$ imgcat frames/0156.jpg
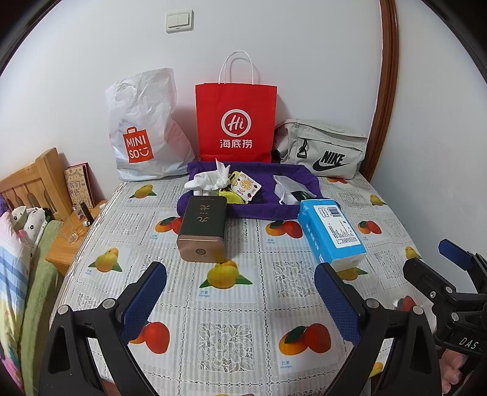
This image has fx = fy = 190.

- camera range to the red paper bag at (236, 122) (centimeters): 49
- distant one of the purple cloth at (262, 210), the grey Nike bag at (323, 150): grey Nike bag
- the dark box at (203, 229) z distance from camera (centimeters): 31
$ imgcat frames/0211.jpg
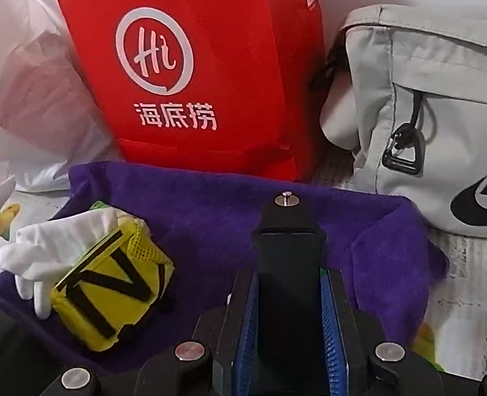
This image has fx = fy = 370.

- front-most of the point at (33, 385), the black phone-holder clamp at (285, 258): black phone-holder clamp at (285, 258)
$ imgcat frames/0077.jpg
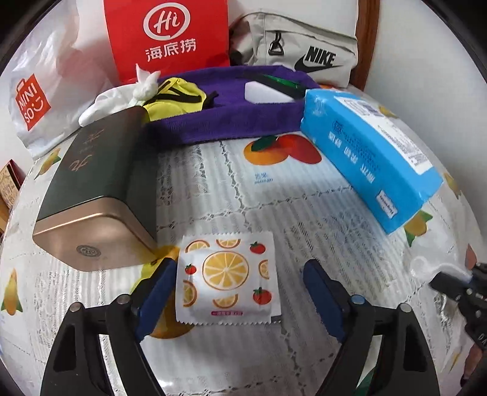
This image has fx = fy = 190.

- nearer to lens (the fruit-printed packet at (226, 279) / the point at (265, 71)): fruit-printed packet at (226, 279)
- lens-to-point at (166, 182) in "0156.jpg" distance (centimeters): 53
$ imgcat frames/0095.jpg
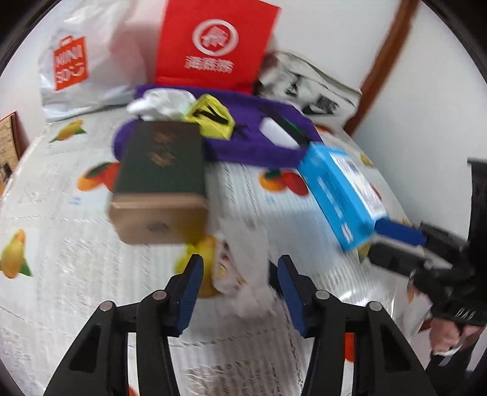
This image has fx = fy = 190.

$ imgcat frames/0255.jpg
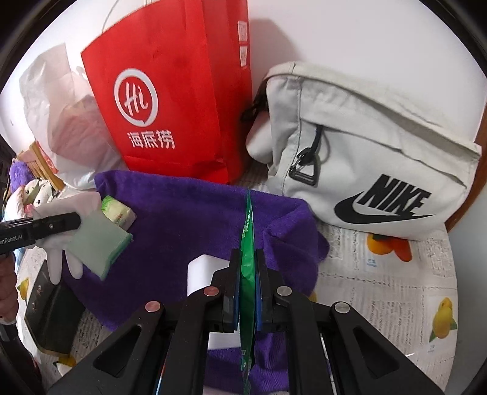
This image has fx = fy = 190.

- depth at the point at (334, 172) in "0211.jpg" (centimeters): 38
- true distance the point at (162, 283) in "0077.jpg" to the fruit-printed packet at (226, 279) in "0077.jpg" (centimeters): 4
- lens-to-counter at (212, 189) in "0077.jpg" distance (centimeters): 15
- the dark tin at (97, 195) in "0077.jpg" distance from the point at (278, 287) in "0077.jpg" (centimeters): 12
